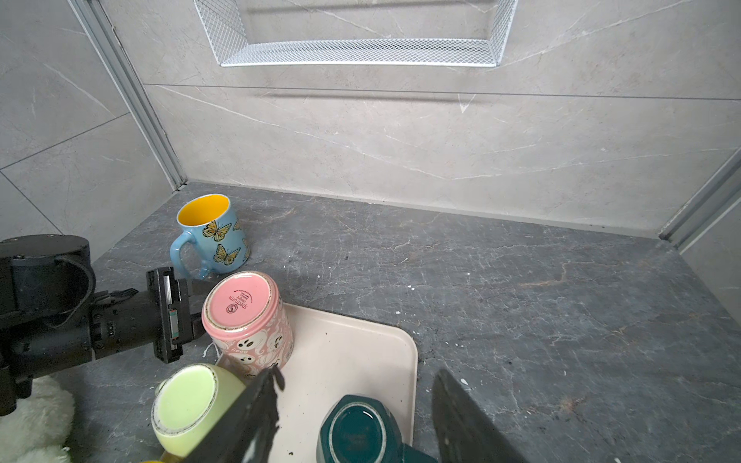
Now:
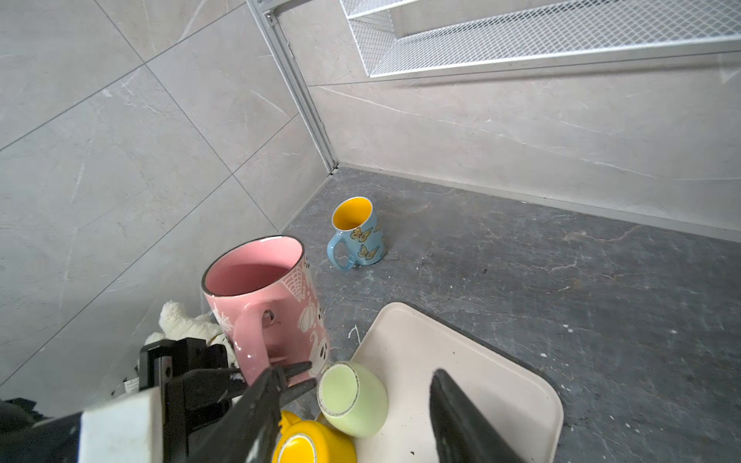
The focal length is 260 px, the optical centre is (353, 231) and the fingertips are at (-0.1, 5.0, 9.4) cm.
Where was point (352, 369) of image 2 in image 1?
[208, 367]
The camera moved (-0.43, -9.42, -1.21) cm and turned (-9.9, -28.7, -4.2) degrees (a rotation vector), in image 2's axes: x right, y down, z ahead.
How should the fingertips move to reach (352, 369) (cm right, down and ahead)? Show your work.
Same point in image 1: (208, 367)
Lens distortion: small
Corrected for the turn = (208, 367) rotated by (9.9, 28.7, 4.2) degrees = (349, 296)
Shift in y = 296 − 369 = -73 px
Pixels from centre = 296 − 231 = 65 px
Depth = (focal length × move down − pixels from centre × move ahead) / shift = (260 × (-9.42) − 65 × (-1.21)) / (-73) = (-2449.2 − (-78.65)) / (-73) = -2370.55 / (-73) = 32.5 cm
Right of the camera ≈ -0.2 cm
Down from the camera ≈ 16.1 cm
From the fingertips = (right, down, depth) − fingertips = (-0.2, 16.1, 32.5) − (-0.1, 5.0, 9.4) = (-0.1, 11.1, 23.1) cm
Between the fingers? no
